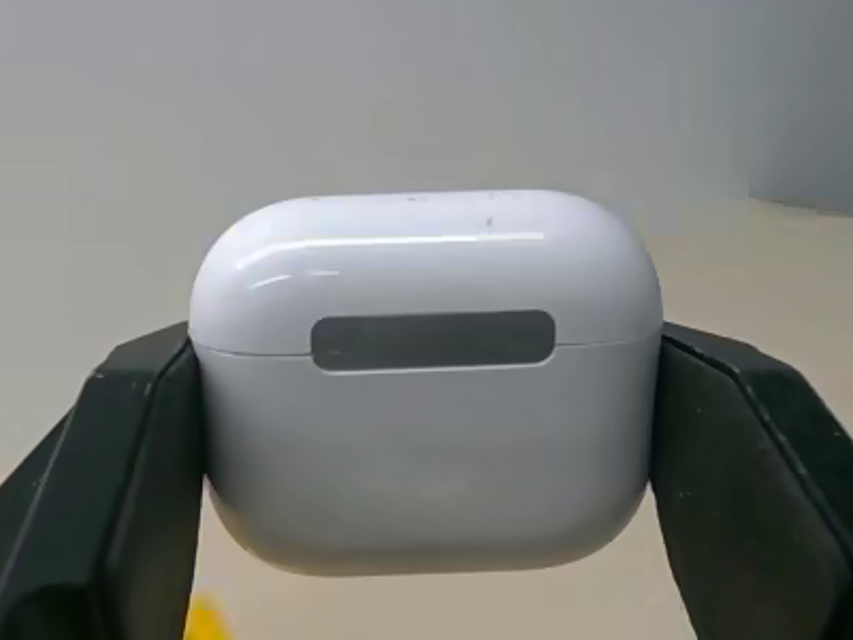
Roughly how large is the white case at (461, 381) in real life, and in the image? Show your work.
Actual size ~ 4.7 cm
Opposite edges: (206, 391), (655, 374)
Size in the image = sqrt((655 - 206)**2 + (391 - 374)**2) = 449 px
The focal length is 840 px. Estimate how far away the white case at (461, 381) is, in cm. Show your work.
Distance = focal length * actual size / size in the image = 840 * 4.7 / 449 = 8.8 cm
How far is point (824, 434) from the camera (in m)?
0.07
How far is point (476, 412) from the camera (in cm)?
8.5
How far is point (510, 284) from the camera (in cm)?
8.3
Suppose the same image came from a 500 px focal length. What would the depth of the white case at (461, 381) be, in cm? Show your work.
Distance = focal length * actual size / size in the image = 500 * 4.7 / 449 = 5.2 cm
